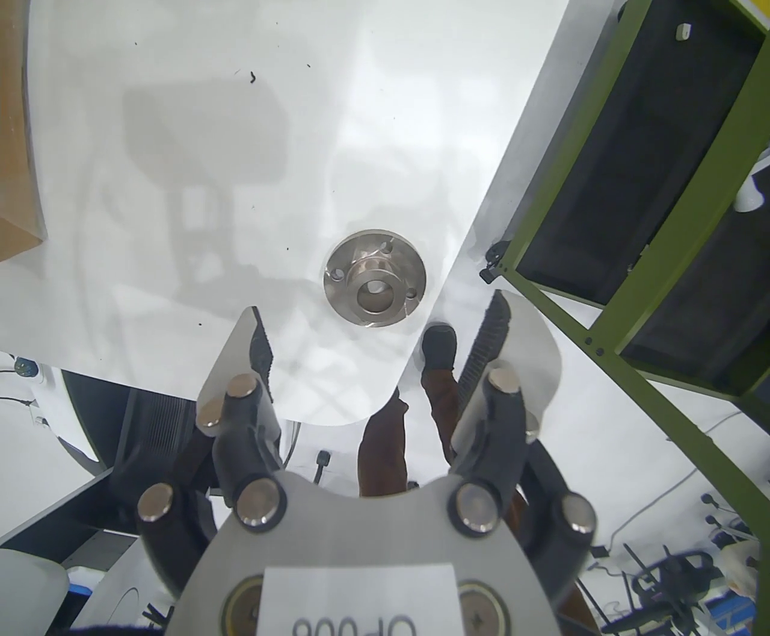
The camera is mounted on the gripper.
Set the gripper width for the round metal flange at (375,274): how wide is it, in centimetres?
5.5 centimetres
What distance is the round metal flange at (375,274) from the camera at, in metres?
0.140 metres
